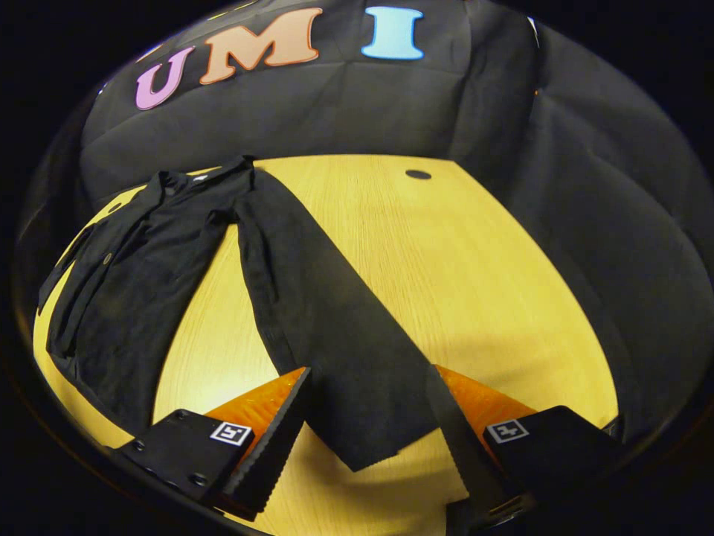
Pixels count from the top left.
- distance the yellow wooden table near [490, 283] to the spot at [235, 128] (mm): 780
- more distant of the yellow wooden table near [490, 283] / the spot at [336, 198]: spot at [336, 198]
- the spot at [387, 316] depth estimate (mm): 199
- sensor-to-spot at [503, 356] distance (mm): 169
- range to the spot at [445, 193] (mm): 403
- the spot at [235, 128] compared to the spot at [163, 244], nearer: spot at [163, 244]
- spatial distance the spot at [163, 244] to the spot at [503, 356] (mm): 425
- depth to the spot at [547, 160] (mm): 522
